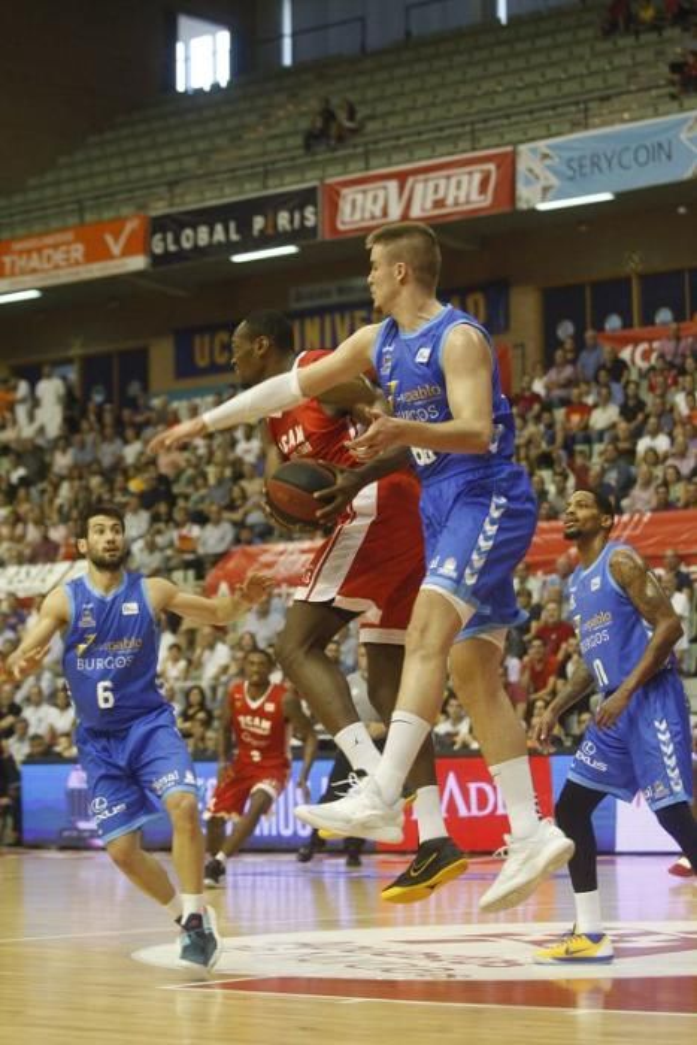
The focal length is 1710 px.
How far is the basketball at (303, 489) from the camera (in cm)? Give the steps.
Edge pixels: (265, 483), (335, 483)
True size ≈ 25.8 cm
Apparent size = 335 - 265 = 70 px
Depth = focal length × true size / apparent size = 1710 × 25.8 / 70 = 630.3 cm
